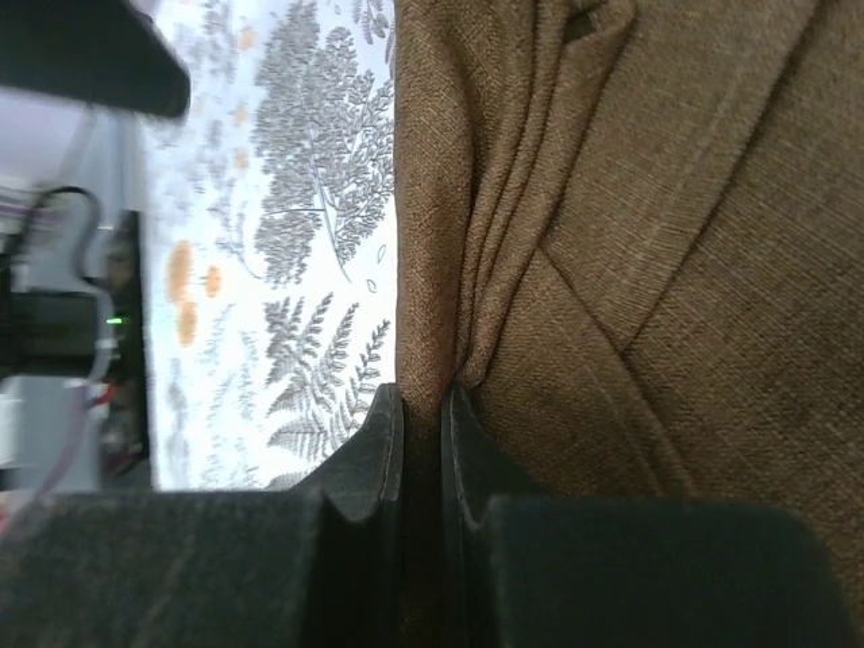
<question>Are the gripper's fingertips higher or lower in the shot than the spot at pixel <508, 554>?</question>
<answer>Higher.</answer>
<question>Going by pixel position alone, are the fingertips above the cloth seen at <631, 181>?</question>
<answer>No.</answer>
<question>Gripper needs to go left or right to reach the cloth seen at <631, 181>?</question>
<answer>Right.</answer>
